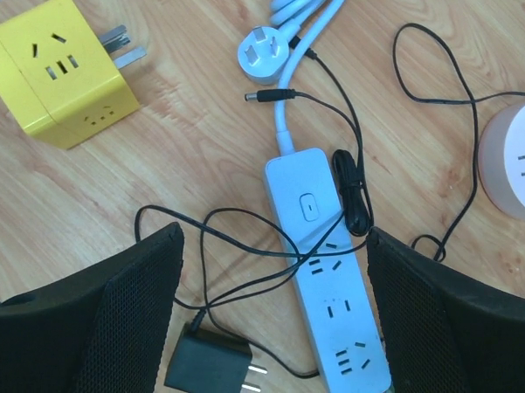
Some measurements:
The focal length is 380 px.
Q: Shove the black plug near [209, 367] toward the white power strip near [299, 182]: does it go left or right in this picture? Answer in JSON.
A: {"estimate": "right"}
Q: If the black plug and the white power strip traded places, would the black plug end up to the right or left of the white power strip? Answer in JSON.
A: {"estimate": "right"}
